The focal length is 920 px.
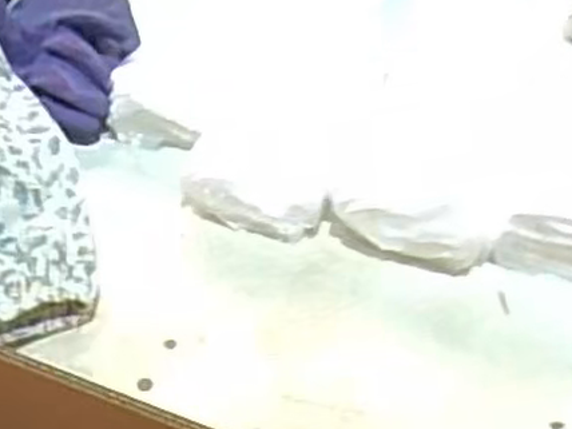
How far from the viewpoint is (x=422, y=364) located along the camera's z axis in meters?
0.543

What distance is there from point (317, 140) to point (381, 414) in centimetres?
21.6

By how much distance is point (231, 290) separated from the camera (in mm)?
578

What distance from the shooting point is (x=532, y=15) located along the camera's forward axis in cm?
71.8

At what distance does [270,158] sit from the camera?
24.86 inches

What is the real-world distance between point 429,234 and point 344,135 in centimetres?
12.0

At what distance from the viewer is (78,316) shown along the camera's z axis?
56.1 cm

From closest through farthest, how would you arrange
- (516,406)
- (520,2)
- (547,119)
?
(516,406) < (547,119) < (520,2)

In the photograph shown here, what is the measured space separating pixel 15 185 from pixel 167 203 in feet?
0.350

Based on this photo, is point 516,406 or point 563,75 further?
point 563,75

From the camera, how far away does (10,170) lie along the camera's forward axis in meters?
0.592

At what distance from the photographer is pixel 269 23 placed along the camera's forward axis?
0.740 metres

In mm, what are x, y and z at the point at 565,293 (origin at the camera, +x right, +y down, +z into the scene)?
(166, 48, 572)

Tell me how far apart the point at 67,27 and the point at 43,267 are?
9.32 inches

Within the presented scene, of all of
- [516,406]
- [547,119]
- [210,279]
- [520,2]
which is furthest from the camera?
[520,2]

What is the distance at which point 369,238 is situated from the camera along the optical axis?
0.591 m

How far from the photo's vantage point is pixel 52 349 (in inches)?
21.25

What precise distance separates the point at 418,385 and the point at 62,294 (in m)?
0.218

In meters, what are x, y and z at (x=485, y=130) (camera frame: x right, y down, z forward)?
(0.136, -0.057, 0.664)

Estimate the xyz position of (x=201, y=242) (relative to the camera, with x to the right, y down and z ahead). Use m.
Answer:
(-0.056, 0.018, 0.607)

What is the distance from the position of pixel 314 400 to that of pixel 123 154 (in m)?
0.256

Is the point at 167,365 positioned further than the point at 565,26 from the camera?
No

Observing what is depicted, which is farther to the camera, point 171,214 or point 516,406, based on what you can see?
point 171,214
